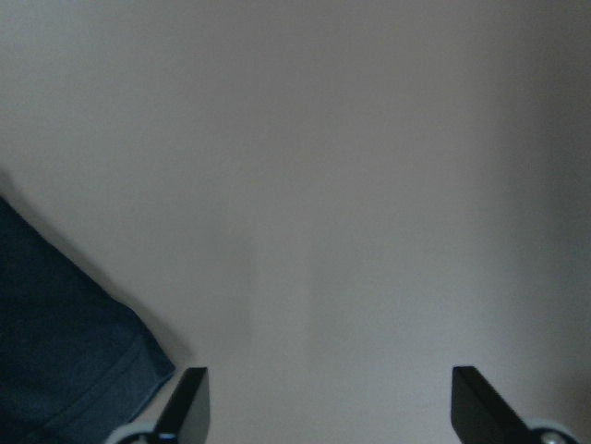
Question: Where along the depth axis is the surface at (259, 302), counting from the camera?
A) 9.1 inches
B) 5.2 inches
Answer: A

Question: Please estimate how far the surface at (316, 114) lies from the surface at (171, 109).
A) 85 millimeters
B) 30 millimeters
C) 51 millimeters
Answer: A

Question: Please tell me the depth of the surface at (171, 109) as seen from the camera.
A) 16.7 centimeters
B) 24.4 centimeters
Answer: B

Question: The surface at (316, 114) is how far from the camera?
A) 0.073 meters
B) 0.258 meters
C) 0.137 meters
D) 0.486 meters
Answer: B

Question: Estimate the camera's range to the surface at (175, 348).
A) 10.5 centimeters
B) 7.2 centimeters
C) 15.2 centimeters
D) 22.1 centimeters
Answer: D

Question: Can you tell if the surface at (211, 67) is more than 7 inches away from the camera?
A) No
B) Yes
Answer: B

